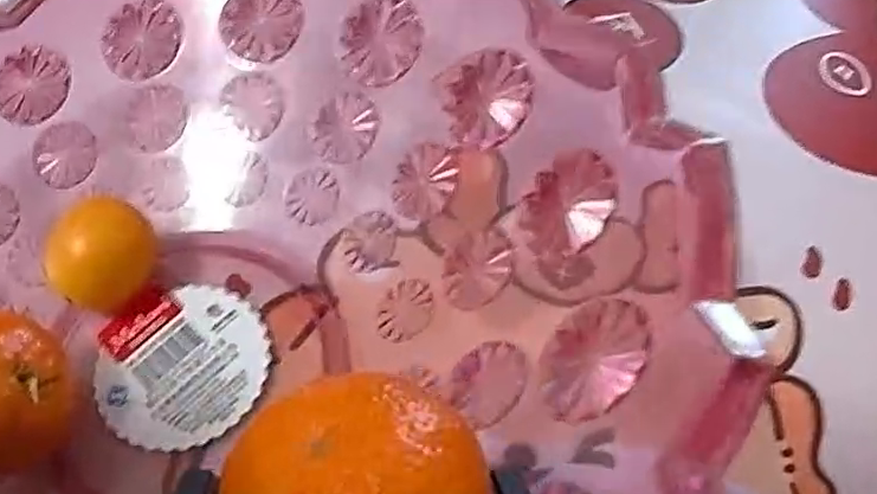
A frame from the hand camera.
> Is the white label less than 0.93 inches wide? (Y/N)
N
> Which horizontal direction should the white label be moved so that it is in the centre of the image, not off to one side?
Right
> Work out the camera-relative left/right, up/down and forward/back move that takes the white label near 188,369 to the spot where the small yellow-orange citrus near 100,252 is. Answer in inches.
Left by 1.0 inches, up by 1.3 inches and back by 0.1 inches
